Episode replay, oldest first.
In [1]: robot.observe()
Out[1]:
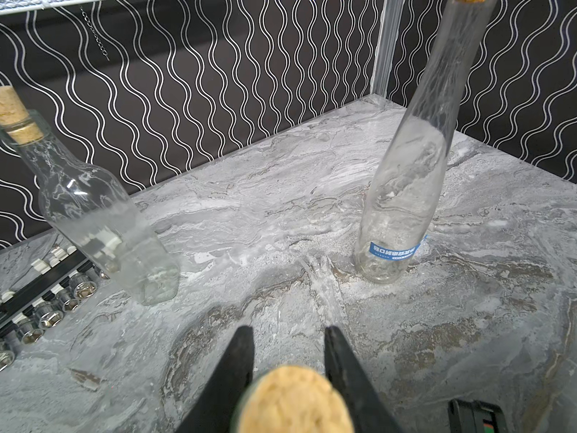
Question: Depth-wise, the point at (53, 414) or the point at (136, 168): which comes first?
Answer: the point at (53, 414)

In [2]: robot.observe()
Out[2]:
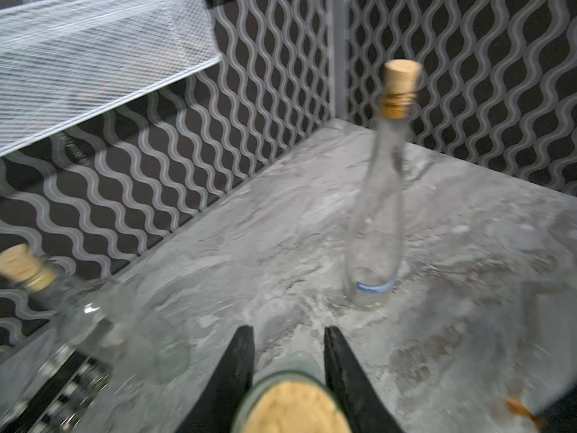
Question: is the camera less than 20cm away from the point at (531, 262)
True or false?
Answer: false

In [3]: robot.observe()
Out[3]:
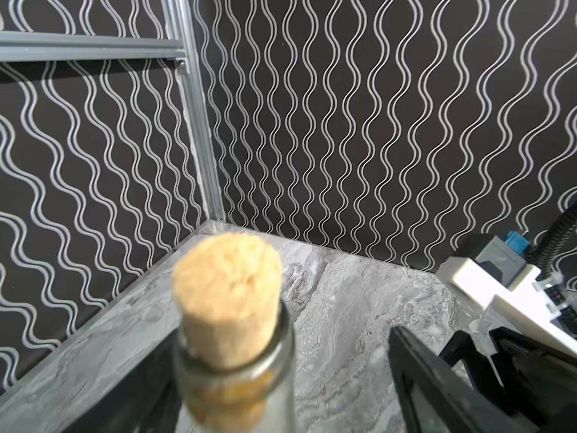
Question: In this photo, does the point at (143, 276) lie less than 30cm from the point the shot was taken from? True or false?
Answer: false

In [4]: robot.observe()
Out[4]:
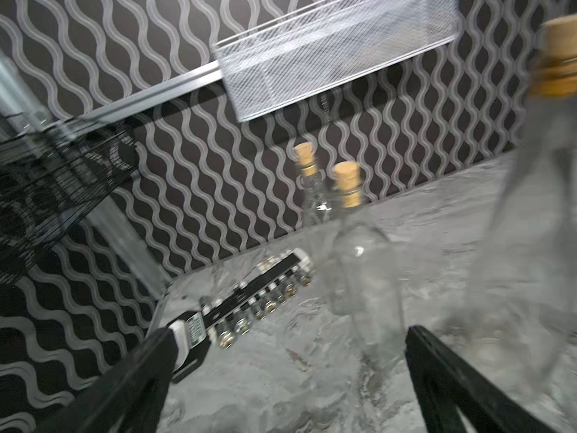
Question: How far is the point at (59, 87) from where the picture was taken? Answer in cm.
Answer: 45.8cm

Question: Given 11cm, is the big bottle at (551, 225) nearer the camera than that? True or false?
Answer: false

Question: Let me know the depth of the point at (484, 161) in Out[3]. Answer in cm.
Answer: 40.7cm

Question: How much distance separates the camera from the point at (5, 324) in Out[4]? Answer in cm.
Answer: 35.5cm

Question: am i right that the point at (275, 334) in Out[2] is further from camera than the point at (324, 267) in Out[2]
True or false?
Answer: false

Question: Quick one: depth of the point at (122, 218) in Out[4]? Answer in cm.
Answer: 59.4cm

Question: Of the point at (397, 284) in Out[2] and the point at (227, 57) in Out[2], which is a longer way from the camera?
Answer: the point at (227, 57) in Out[2]

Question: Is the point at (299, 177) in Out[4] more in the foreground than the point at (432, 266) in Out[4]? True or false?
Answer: false

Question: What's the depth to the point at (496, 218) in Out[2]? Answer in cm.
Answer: 46.7cm

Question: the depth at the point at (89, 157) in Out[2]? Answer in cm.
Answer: 43.9cm

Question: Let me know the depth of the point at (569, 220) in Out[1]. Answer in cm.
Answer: 39.8cm

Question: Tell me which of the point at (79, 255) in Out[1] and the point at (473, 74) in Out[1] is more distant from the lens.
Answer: the point at (473, 74) in Out[1]

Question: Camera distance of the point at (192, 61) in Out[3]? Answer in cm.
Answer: 53.9cm

